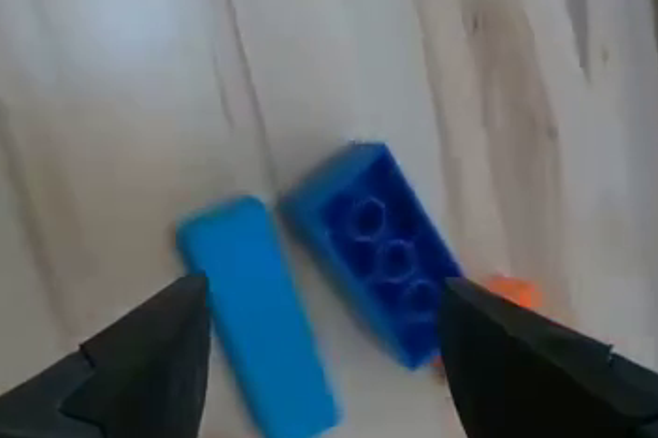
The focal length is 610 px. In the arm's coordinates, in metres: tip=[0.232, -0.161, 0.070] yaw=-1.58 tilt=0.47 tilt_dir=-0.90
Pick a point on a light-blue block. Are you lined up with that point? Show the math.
Light-blue block: pixel (257, 347)
Where the gripper would land: (226, 250)
Offset right in the image ≈ 0.009 m
Offset up in the image ≈ -0.028 m
Image right, in the arm's axes = (cos(yaw), sin(yaw)) = (cos(-1.58), sin(-1.58)) = (-0.009, -1.000)
Image up, in the arm's axes = (-sin(yaw), cos(yaw)) = (1.000, -0.009)
Move = offset right × image right + offset up × image up = 0.009 × (-0.009, -1.000) + (-0.028) × (1.000, -0.009) = (-0.028, -0.009) m
Goal = tip + move = (0.232, -0.161) + (-0.028, -0.009) = (0.204, -0.170) m
Length of the move = √((-0.028)² + (-0.009)²) = 0.029 m
Lined up (within 0.02 m)? 0.029 ≥ 0.02, so no
